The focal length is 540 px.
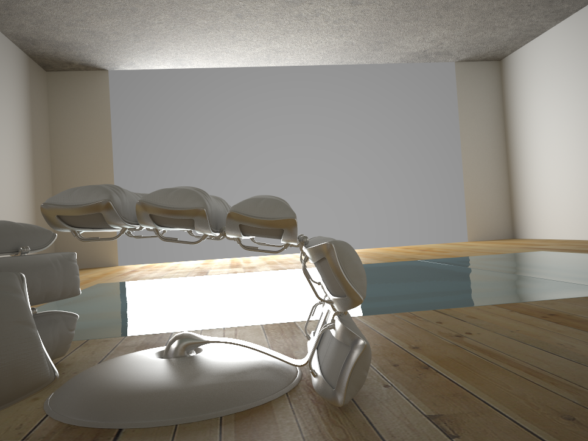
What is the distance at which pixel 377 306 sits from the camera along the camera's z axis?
212 cm

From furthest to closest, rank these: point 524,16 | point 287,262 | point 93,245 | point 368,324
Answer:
point 93,245 > point 524,16 > point 287,262 > point 368,324

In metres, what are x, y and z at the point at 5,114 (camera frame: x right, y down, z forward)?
(-2.86, -1.05, 5.36)

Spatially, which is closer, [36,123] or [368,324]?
[368,324]

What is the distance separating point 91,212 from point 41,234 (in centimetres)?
64

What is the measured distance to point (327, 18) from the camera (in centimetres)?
548

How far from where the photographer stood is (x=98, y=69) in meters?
6.71

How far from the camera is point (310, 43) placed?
20.4 feet

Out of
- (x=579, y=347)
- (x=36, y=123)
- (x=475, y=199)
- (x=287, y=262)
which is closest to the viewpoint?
(x=579, y=347)

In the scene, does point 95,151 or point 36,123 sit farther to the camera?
point 95,151

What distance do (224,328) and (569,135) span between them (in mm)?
5446

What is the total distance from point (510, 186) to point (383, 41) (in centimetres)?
271

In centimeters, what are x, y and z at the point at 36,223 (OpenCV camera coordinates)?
(-287, 3, 605)

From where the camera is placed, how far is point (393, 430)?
2.80 ft

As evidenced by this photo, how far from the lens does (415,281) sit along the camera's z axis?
2925mm

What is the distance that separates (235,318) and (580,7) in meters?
5.44

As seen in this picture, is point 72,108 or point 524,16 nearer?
point 524,16

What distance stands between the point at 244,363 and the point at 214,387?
12 cm

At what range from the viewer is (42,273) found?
1348 millimetres

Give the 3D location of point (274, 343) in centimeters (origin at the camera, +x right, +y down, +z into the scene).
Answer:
(-6, 35, 156)

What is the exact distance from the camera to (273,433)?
34.4 inches

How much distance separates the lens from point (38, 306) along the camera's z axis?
9.53 feet

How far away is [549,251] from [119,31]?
460 centimetres
